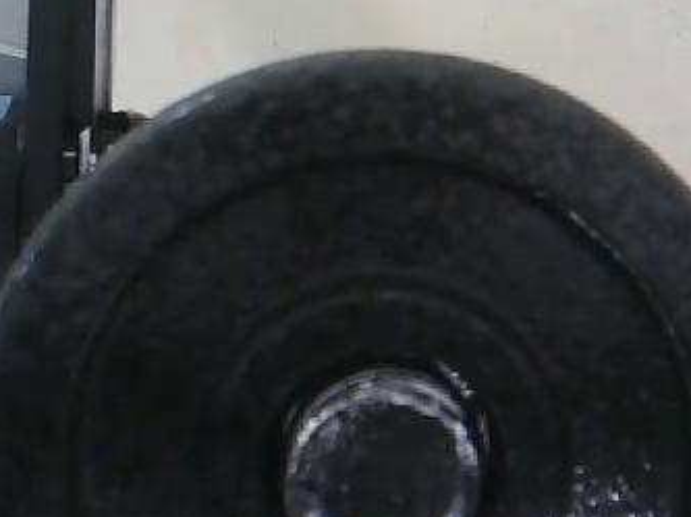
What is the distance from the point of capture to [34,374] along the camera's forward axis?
0.309ft

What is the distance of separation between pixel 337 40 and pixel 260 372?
40.5 centimetres

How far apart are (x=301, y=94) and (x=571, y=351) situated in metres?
0.034

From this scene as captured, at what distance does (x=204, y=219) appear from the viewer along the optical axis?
0.093m

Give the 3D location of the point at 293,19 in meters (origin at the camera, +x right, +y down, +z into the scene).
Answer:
(-0.026, -0.120, 0.509)

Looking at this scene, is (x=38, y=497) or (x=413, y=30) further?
(x=413, y=30)

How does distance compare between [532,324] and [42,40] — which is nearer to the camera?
[532,324]

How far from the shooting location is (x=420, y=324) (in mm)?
93

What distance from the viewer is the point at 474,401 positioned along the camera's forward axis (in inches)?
3.65

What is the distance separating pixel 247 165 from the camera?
0.092m

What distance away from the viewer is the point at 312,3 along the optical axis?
0.500m

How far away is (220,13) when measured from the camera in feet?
1.825

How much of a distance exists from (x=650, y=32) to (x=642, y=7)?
0.036 ft

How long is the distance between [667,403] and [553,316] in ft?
0.044

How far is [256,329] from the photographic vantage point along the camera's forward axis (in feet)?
0.306

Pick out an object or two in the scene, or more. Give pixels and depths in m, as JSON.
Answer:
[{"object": "black plate", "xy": [372, 233], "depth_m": 0.092}]

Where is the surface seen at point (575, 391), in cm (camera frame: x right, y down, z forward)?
(2.1, 1.2, 9.3)

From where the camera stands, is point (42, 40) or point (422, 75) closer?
point (422, 75)
